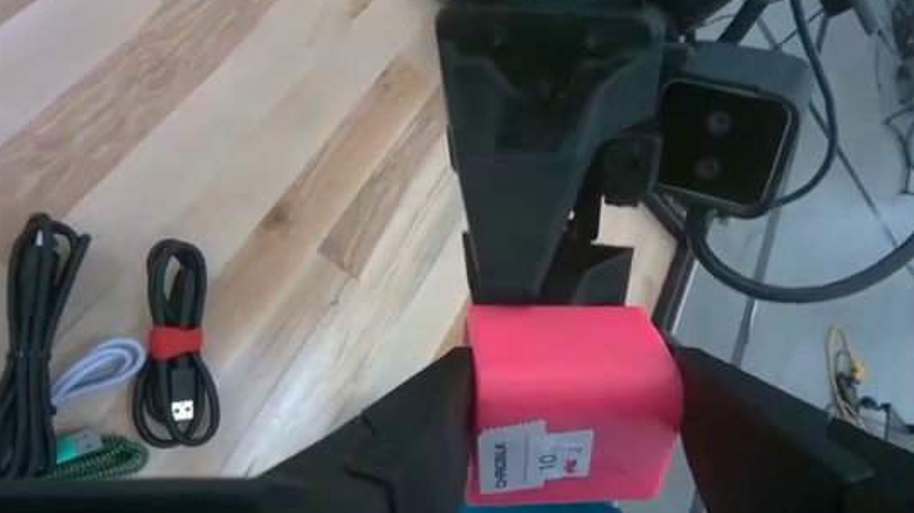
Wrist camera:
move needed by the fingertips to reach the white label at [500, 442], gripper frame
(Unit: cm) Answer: left by 1.5 cm, down by 0.8 cm, back by 1.2 cm
